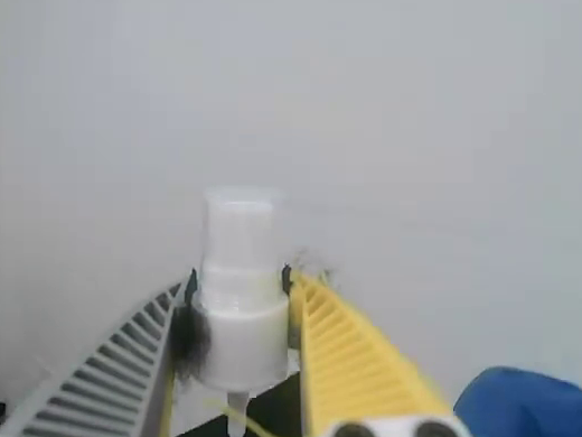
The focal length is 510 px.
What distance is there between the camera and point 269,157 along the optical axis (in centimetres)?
58.8

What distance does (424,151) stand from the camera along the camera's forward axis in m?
0.516

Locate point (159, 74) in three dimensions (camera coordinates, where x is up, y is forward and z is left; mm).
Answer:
(187, 643, 171)

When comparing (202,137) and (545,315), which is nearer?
(545,315)

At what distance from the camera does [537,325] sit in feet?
1.621

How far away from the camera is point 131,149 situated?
680 millimetres

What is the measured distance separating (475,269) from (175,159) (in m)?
0.380

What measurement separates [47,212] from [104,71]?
0.245 m

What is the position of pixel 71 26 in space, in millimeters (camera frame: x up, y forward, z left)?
(272, 693, 312)

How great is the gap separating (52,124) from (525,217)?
2.105 feet

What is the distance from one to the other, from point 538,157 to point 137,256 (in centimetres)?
50.7

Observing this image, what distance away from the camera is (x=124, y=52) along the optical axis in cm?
66.1

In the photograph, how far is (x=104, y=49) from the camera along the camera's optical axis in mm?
674

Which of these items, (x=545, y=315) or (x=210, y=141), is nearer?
(x=545, y=315)

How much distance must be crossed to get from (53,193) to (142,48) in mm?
273

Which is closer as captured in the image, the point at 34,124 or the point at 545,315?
the point at 545,315

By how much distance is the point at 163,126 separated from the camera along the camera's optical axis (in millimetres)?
651

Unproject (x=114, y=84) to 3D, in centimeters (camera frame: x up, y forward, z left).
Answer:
(18.3, 67.6, 24.2)

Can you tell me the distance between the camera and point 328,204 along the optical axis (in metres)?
0.565

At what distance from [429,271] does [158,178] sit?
1.189 ft

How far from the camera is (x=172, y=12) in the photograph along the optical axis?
2.035 feet
